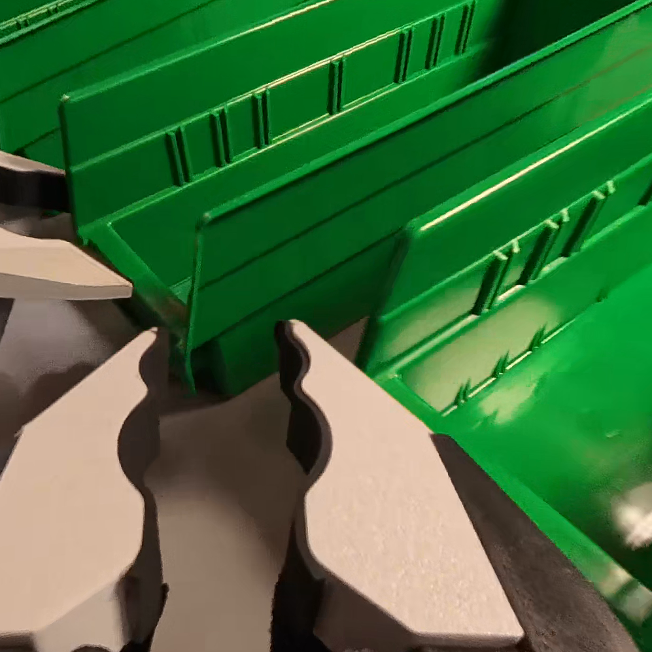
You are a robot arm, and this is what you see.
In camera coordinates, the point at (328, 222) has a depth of 0.185 metres.
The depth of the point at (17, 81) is 0.254 metres.
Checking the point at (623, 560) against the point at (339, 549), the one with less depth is the point at (339, 549).
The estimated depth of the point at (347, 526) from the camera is 0.077 metres.
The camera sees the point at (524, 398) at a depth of 0.235 metres.
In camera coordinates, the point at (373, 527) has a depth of 0.078 metres.
